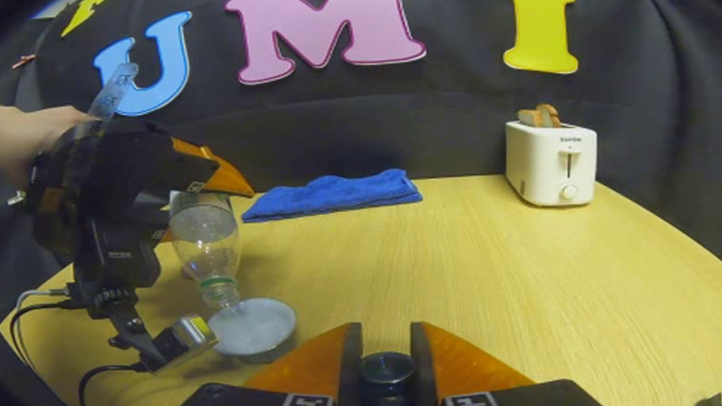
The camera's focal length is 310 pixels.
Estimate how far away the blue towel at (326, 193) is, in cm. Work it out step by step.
Physical span ≈ 34.1 cm
Edge pixels: (254, 203), (412, 183)
Span in the image = √((412 − 254)² + (203 − 183)²) = 159 px
Distance = focal length × physical span ÷ span in the image = 310 × 34.1 ÷ 159 = 66.5 cm
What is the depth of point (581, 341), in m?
0.217
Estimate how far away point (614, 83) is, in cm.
52.2
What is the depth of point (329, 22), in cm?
48.8
